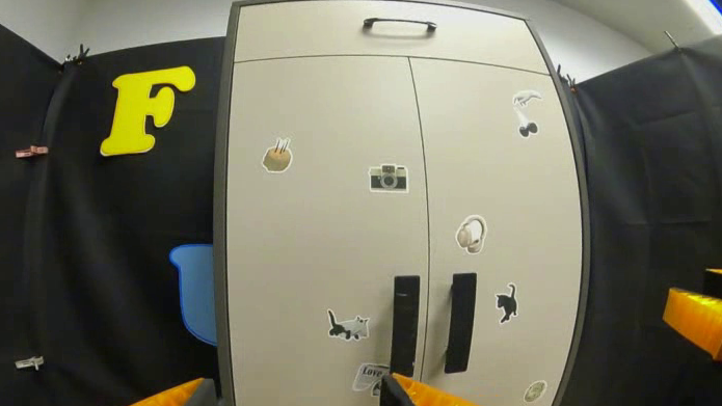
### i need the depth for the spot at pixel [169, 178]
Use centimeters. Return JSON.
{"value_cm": 77.9}

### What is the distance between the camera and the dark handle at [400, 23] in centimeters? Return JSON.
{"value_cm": 46.0}

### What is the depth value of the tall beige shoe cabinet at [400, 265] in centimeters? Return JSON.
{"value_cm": 39.8}

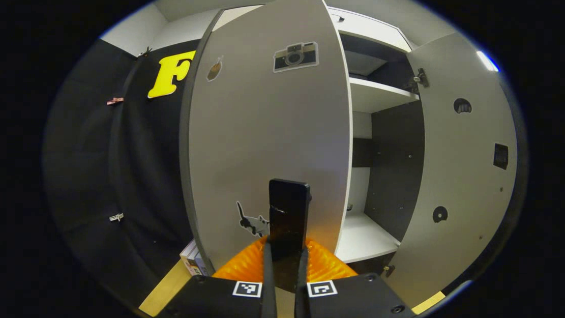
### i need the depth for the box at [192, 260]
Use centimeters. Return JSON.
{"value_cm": 36.8}

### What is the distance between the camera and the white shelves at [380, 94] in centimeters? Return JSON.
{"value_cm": 31.6}

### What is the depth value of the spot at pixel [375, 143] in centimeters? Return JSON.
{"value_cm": 51.9}

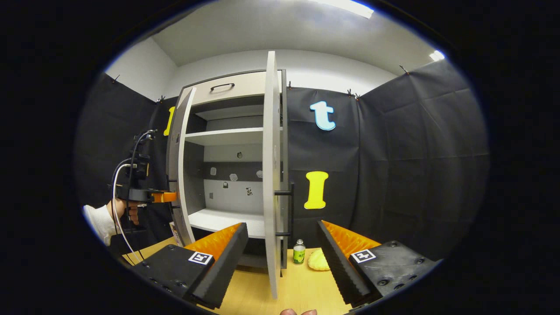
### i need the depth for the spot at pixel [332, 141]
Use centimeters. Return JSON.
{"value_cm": 89.7}

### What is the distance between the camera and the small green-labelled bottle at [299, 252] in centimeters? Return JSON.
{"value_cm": 53.9}

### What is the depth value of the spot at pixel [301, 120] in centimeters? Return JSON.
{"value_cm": 89.7}

